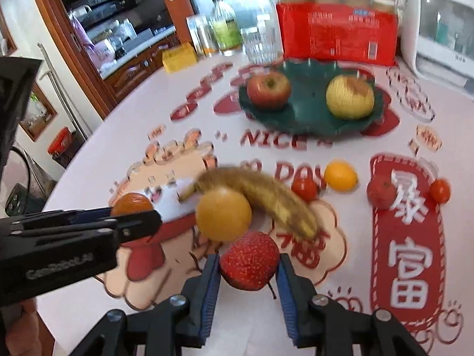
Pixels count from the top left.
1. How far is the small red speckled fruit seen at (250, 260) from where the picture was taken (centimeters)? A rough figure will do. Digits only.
11
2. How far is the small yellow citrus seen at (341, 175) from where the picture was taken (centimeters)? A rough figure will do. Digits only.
20
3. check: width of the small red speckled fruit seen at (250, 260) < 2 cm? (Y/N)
N
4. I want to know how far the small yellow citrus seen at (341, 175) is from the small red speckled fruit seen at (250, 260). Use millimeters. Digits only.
146
